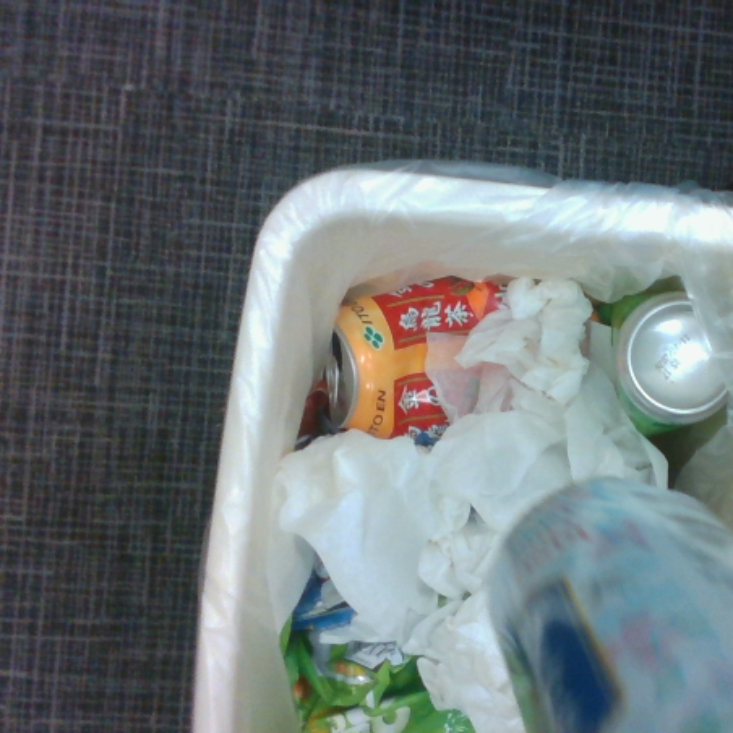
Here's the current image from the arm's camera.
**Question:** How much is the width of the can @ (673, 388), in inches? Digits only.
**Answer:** 1.7

